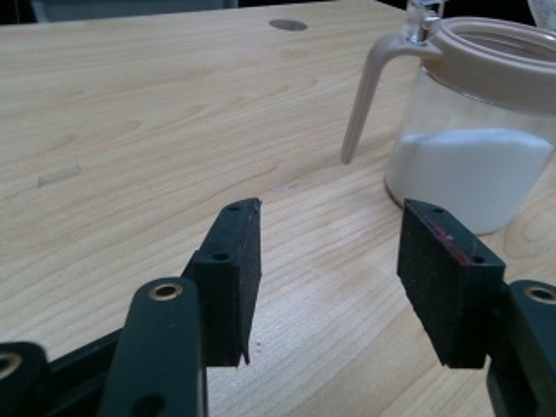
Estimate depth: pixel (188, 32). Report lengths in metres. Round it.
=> 0.42 m
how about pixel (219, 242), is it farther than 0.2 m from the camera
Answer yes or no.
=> no
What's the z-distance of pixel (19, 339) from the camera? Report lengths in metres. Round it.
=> 0.14 m
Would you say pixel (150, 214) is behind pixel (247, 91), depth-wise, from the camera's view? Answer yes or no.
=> no
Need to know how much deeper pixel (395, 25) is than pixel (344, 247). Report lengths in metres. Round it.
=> 0.34 m
